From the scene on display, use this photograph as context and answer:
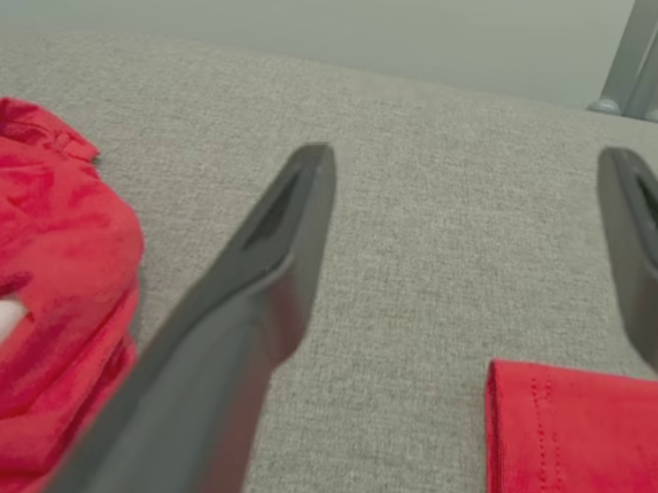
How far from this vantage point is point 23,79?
1.178ft

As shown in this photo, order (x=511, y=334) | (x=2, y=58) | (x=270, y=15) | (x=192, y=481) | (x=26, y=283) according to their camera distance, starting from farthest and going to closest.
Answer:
1. (x=270, y=15)
2. (x=2, y=58)
3. (x=511, y=334)
4. (x=26, y=283)
5. (x=192, y=481)

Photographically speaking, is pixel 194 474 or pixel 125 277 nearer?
pixel 194 474

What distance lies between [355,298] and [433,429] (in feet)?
0.19

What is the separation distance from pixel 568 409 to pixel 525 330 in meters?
0.04

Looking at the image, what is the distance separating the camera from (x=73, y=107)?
0.34 metres

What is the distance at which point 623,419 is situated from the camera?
0.685ft

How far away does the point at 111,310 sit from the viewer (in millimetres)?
215

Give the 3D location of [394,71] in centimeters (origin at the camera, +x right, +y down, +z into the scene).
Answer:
(7.2, -19.6, 71.5)

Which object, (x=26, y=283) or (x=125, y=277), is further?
(x=125, y=277)

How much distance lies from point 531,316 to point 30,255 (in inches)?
6.73

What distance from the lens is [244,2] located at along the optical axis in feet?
2.27

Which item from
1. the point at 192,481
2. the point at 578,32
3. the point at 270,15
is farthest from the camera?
the point at 270,15

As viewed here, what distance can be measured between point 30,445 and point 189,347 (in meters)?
0.13

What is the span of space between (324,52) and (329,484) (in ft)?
1.91

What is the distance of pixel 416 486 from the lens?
203 mm

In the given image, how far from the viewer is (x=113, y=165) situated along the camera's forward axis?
30.4cm

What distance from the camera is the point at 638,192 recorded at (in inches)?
3.40

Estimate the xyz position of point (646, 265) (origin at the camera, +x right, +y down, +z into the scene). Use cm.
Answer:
(3.8, 0.3, 7.6)

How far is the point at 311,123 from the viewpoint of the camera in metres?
0.34

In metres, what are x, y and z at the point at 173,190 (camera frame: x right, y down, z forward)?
(-0.065, -0.025, 0.293)

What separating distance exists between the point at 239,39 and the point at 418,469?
1.990 ft

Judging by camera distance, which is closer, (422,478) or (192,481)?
(192,481)
